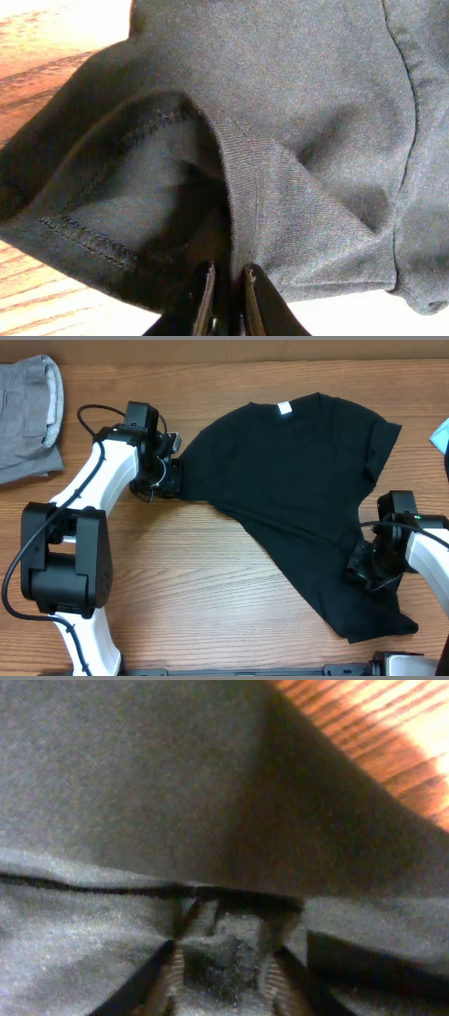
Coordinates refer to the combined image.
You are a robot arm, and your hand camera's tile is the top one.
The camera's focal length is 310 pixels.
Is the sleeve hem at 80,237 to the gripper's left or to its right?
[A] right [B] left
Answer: B
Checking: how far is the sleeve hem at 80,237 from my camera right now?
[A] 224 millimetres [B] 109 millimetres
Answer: B
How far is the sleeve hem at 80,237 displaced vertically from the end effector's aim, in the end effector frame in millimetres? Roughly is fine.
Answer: Up: 2 millimetres
